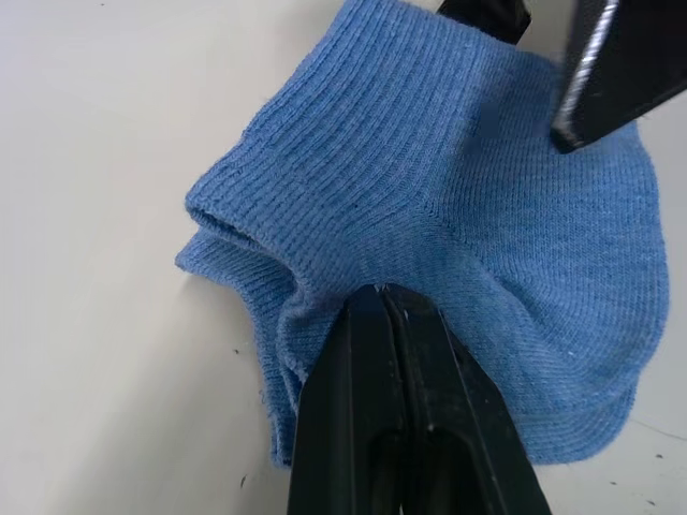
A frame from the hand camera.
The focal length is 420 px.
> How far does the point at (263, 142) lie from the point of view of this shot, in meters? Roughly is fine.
0.08
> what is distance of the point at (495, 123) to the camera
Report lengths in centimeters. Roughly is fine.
11
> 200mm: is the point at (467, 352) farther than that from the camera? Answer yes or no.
no
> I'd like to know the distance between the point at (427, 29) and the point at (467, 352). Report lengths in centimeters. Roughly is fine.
8
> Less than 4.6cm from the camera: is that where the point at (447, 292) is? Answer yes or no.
no
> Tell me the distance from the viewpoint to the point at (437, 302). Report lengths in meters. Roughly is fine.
0.10
